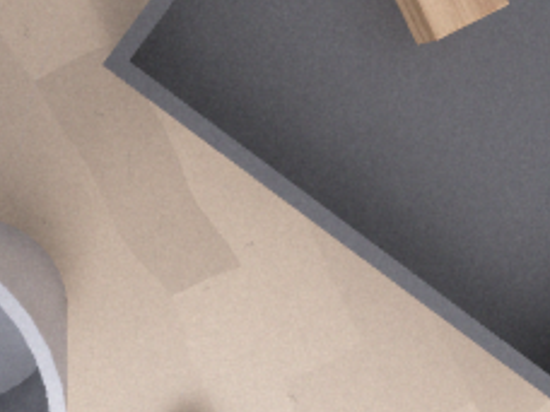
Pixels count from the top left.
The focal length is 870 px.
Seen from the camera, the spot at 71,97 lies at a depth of 25.2 cm.
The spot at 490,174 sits 26.5 cm from the camera.
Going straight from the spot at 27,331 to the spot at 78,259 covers 9.6 cm.
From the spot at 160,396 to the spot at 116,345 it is 2.0 cm.
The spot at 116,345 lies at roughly 26.2 cm from the camera.
